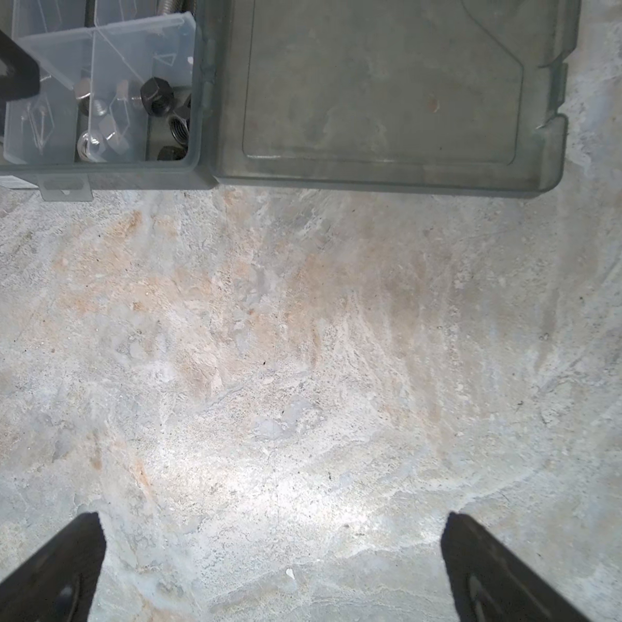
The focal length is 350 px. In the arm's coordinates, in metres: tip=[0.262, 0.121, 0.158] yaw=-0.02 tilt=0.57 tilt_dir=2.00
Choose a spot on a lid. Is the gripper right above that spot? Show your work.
Lid: at (410, 96)
Going straight down, the gripper lands at: (325, 422)
Gap right in the picture ~ 0.056 m
Gap up in the picture ~ 0.196 m
Picture right, in the arm's axes = (cos(yaw), sin(yaw)) = (cos(-0.02), sin(-0.02)) = (1.000, -0.020)
Picture up, in the arm's axes = (-sin(yaw), cos(yaw)) = (0.020, 1.000)
Move = gap right * picture right + gap up * picture up = 0.056 * (1.000, -0.020) + 0.196 * (0.020, 1.000) = (0.060, 0.195) m
Target = tip + move = (0.262, 0.121) + (0.060, 0.195) = (0.322, 0.316) m
Length of the move = sqrt(0.060**2 + 0.195**2) = 0.204 m
Lined up (within 0.02 m)? 0.204 >= 0.02, so no
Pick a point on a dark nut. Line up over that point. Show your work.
Dark nut: at (154, 94)
Going straight down, the gripper lands at: (325, 422)
Gap right in the picture ~ -0.113 m
Gap up in the picture ~ 0.213 m
Picture right, in the arm's axes = (cos(yaw), sin(yaw)) = (cos(-0.02), sin(-0.02)) = (1.000, -0.020)
Picture up, in the arm's axes = (-sin(yaw), cos(yaw)) = (0.020, 1.000)
Move = gap right * picture right + gap up * picture up = -0.113 * (1.000, -0.020) + 0.213 * (0.020, 1.000) = (-0.109, 0.215) m
Target = tip + move = (0.262, 0.121) + (-0.109, 0.215) = (0.153, 0.336) m
Length of the move = sqrt((-0.109)**2 + 0.215**2) = 0.241 m
Already lined up (within 0.02 m)? 0.241 >= 0.02, so no
